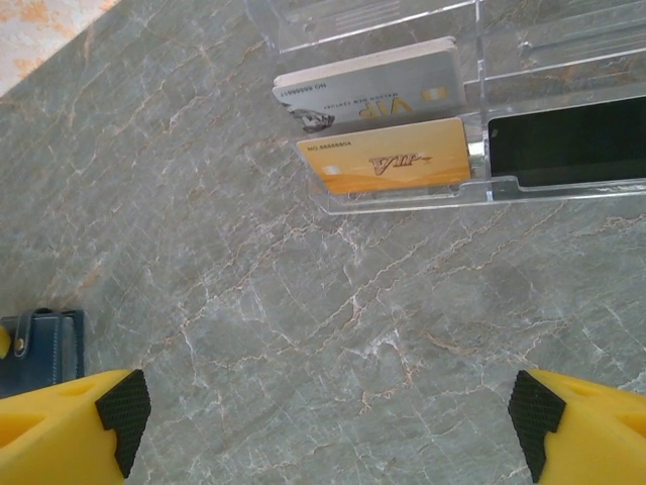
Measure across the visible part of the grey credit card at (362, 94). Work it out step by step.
Actual span ~ 8.7 cm
Edge pixels: (288, 111), (460, 72)
Span in the image = sqrt((460 - 288)**2 + (111 - 72)**2) = 176 px
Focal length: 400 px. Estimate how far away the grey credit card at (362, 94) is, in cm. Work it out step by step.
Depth = focal length * actual span / span in the image = 400 * 8.7 / 176 = 19.8 cm
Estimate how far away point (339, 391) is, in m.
0.242
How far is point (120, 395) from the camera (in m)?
0.083
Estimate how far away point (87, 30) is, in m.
0.391
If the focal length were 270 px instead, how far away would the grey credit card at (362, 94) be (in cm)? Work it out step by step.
Depth = focal length * actual span / span in the image = 270 * 8.7 / 176 = 13.3 cm
